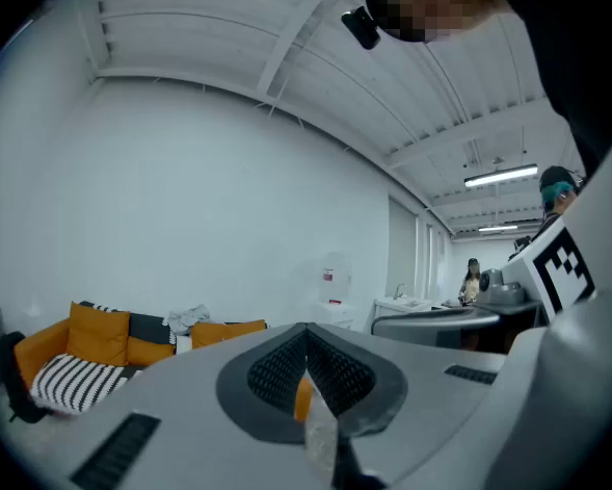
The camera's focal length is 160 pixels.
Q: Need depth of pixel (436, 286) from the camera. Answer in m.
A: 3.02 meters
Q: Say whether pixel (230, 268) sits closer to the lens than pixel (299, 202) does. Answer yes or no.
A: Yes
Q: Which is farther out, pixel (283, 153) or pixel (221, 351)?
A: Pixel (283, 153)
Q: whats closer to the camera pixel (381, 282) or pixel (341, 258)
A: Pixel (341, 258)
